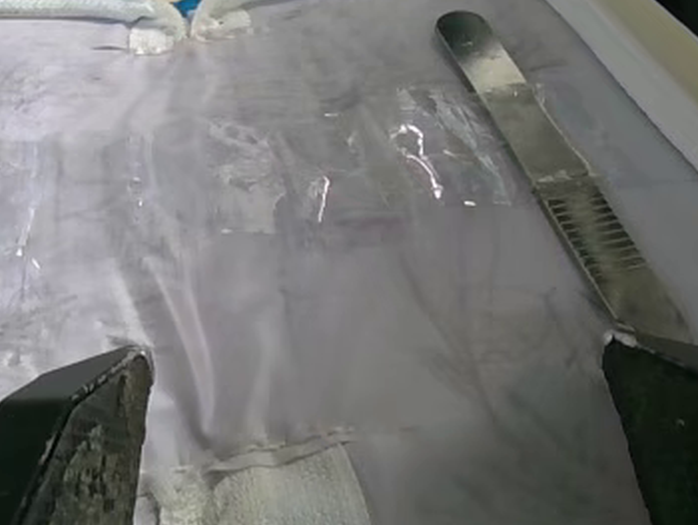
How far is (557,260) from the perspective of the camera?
120 millimetres

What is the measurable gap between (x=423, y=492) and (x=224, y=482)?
0.080ft

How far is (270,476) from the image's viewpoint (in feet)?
0.32

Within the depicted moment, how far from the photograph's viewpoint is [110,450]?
8.4 centimetres

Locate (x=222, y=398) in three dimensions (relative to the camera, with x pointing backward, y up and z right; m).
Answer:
(-0.104, -0.018, -0.017)

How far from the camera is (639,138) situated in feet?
0.46

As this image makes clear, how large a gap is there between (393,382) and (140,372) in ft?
0.11

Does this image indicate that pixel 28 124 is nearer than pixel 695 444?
No

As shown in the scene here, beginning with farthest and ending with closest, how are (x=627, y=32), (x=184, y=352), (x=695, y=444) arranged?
(x=627, y=32), (x=184, y=352), (x=695, y=444)

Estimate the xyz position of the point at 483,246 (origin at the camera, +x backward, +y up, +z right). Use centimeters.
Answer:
(-12.3, 0.2, 2.1)

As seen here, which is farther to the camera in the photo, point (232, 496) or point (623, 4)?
point (623, 4)

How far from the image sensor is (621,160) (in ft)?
0.45

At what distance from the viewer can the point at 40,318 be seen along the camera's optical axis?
0.373 feet

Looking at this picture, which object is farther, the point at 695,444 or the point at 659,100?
the point at 659,100

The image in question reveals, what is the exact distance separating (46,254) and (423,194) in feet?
0.20

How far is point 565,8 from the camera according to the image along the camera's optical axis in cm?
17.7

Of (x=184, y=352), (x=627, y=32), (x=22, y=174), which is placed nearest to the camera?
(x=184, y=352)

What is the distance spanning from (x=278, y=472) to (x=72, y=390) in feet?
0.10

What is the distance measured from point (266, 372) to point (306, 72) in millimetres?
75

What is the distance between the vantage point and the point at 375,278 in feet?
0.39

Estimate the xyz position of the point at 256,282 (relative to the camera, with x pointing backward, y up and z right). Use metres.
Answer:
(-0.119, -0.003, -0.014)

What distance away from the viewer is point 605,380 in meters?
0.10

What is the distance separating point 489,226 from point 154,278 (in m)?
0.05
